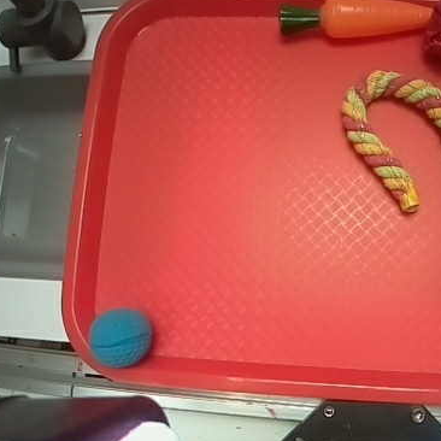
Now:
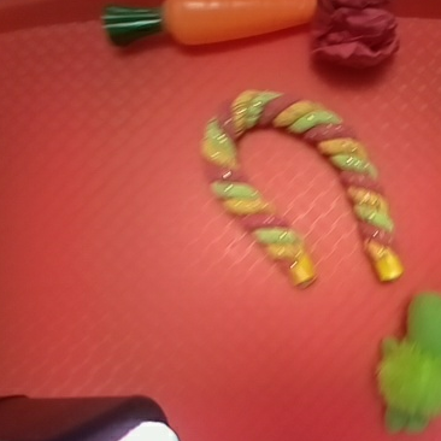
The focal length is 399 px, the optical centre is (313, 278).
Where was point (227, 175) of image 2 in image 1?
[360, 126]
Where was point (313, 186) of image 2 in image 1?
[421, 141]
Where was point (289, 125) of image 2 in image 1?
[407, 96]
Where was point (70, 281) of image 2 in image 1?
[234, 197]
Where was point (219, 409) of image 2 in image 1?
[336, 301]
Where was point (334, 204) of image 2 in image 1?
[436, 155]
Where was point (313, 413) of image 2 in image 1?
[408, 313]
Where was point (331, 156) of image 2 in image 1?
[437, 119]
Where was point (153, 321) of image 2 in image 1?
[293, 230]
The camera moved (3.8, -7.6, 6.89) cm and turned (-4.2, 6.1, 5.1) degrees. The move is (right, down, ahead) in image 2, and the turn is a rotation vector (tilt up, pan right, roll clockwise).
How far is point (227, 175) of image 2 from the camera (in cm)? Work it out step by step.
Match in image 1: (360, 126)
Lens distortion: small
Without the rotation = (360, 126) rotated by (4.2, -6.1, -5.1) degrees = (303, 91)
Parallax in y = 91 - 175 = -84 px
Pixels from centre = 91 - 278 = -187 px
Depth = (focal length × move down - pixels from centre × move ahead) / parallax = (399 × (-7.6) - (-187) × 6.89) / (-84) = (-3032.4 - (-1288.43)) / (-84) = -1743.97 / (-84) = 20.8 cm
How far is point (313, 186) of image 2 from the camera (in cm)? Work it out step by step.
Match in image 1: (421, 141)
Lens distortion: small
Without the rotation = (421, 141) rotated by (4.2, -6.1, -5.1) degrees = (365, 103)
Parallax in y = 103 - 186 = -83 px
Pixels from centre = 103 - 278 = -175 px
Depth = (focal length × move down - pixels from centre × move ahead) / parallax = (399 × (-7.6) - (-175) × 6.89) / (-83) = (-3032.4 - (-1205.75)) / (-83) = -1826.65 / (-83) = 22.0 cm
